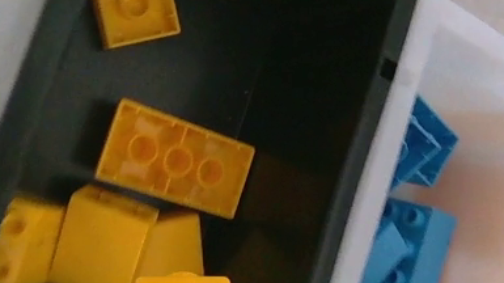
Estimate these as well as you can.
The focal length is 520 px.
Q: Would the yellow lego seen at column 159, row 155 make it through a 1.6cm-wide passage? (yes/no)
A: No.
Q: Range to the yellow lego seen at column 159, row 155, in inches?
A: 8.1in.
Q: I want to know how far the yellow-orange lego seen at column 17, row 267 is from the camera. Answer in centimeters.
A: 17.9cm.
